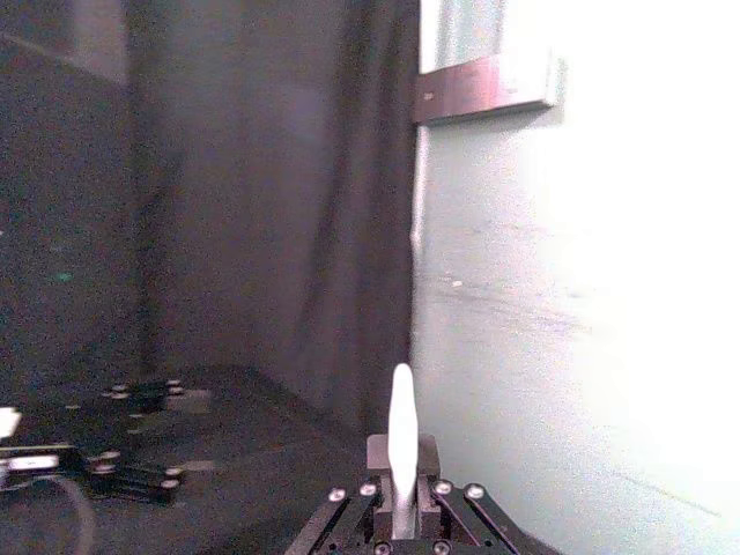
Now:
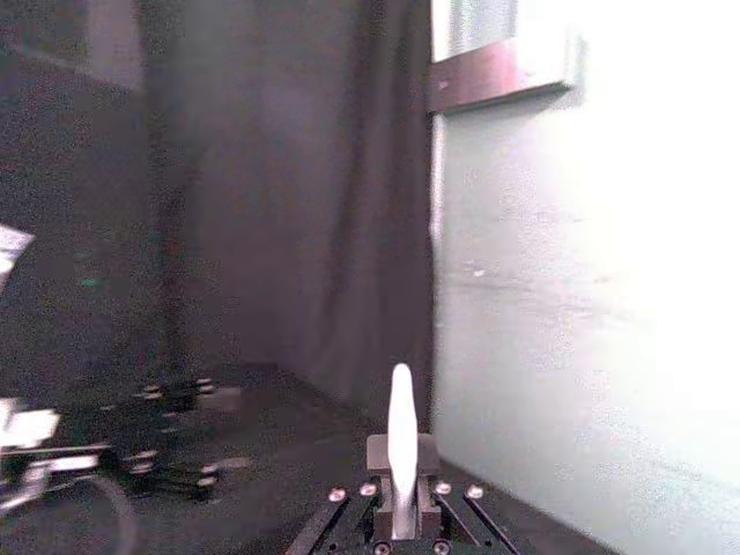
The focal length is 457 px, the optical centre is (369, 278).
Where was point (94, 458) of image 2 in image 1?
[55, 458]
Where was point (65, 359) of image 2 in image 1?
[32, 353]
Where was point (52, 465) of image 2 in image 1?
[10, 464]
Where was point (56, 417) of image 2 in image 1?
[18, 416]
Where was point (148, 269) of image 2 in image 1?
[124, 266]
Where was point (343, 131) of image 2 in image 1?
[329, 136]
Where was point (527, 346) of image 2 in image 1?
[502, 357]
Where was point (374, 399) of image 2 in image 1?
[348, 405]
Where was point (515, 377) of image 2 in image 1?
[488, 388]
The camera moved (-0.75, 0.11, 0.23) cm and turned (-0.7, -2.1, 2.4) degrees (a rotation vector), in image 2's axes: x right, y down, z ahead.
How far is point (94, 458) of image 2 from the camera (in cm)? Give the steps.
Same point in image 1: (55, 458)
Lens distortion: small
With the camera's turn undone = (55, 458) rotated by (0.7, 2.1, -2.4) degrees = (88, 460)
Disparity in x = 88 - 94 = -6 px, too small to triangulate
Estimated depth ~ 30.8 cm
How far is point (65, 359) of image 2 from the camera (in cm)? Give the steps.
Same point in image 1: (32, 353)
Lens distortion: small
With the camera's turn undone = (32, 353) rotated by (0.7, 2.1, -2.4) degrees = (61, 359)
Disparity in x = 61 - 65 = -4 px, too small to triangulate
Estimated depth ~ 69.7 cm
